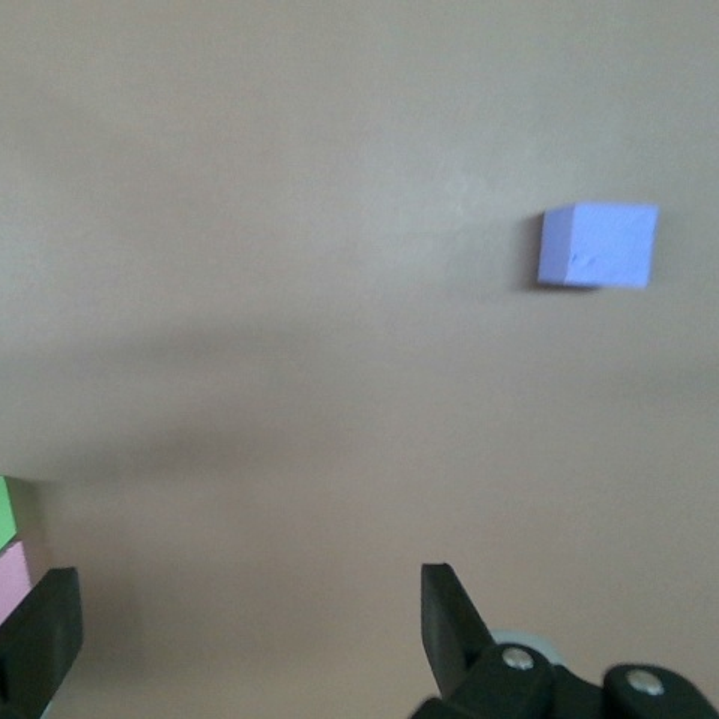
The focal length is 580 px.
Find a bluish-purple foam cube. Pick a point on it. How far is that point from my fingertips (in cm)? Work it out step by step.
Where the fingertips would meet: pixel (253, 572), depth ≈ 16.4 cm
Bluish-purple foam cube: pixel (595, 243), depth ≈ 42.5 cm
Forward = object depth - fingertip depth = 42.5 - 16.4 = 26.1 cm
Right of the fingertips ≈ 23.5 cm
Down from the fingertips ≈ -14.7 cm
Distance = √(forward² + right² + down²) = √(26.1² + 23.5² + (-14.7)²) = 38.1 cm
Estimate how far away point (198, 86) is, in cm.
47.9
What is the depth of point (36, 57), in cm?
48.2
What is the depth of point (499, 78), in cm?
46.6
